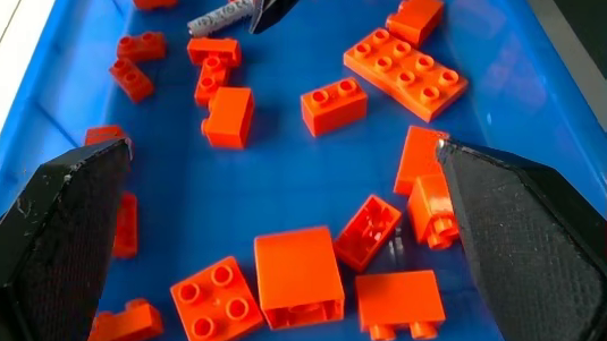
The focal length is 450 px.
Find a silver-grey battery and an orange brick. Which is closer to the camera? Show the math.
Silver-grey battery: at (239, 9), depth ≈ 28.8 cm
Orange brick: at (215, 301), depth ≈ 18.0 cm
Depths: 18.0 < 28.8
Answer: orange brick
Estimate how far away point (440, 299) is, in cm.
17.7
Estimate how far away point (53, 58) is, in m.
0.225
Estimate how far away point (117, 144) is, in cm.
9.3
